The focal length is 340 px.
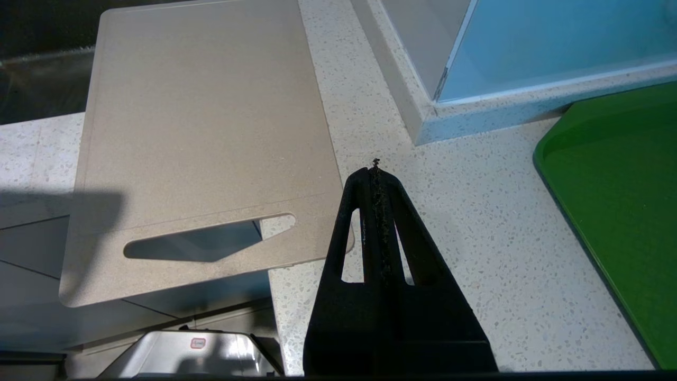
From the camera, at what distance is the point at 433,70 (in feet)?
1.001

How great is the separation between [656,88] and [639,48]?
86 millimetres

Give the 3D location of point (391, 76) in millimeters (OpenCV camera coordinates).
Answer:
(56, -121, 357)

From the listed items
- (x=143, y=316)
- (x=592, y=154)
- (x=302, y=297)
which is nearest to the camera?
(x=302, y=297)

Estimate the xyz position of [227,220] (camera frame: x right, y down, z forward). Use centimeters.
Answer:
(-9.8, 2.5, 30.1)

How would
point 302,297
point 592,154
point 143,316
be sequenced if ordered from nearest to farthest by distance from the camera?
point 302,297
point 592,154
point 143,316

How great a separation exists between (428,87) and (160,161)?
263 mm

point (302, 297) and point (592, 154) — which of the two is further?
point (592, 154)

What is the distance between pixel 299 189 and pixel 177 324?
90.7 centimetres

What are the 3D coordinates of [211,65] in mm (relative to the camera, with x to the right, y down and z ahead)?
(-140, -140, 376)

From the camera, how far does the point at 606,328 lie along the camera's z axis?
0.910ft

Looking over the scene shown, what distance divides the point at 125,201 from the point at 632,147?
0.526 metres

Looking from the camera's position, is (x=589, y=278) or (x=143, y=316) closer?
(x=589, y=278)

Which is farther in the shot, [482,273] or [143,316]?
[143,316]

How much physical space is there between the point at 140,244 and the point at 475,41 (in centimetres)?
32.7

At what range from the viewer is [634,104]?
0.379 metres

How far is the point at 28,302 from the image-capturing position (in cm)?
58.4

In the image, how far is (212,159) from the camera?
1.067ft

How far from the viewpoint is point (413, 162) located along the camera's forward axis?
0.346 meters

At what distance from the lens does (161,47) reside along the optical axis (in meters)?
0.389

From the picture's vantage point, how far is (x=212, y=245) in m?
0.306

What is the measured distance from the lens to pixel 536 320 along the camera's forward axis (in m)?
0.278

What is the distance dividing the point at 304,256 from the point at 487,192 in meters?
0.189
